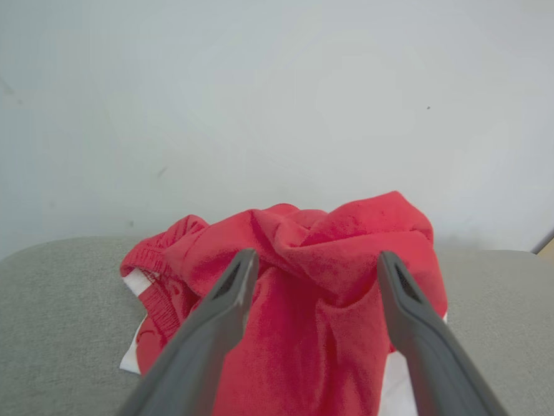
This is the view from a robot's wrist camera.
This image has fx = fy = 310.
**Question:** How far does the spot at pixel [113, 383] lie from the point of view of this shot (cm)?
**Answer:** 21.6 cm

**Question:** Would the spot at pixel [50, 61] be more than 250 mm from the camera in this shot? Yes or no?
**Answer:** Yes

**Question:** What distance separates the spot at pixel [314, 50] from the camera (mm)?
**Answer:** 371 mm

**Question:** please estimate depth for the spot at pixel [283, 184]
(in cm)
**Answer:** 46.9 cm

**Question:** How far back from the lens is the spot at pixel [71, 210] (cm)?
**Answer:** 42.6 cm

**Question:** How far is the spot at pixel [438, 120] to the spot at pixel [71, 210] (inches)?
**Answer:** 21.0 in

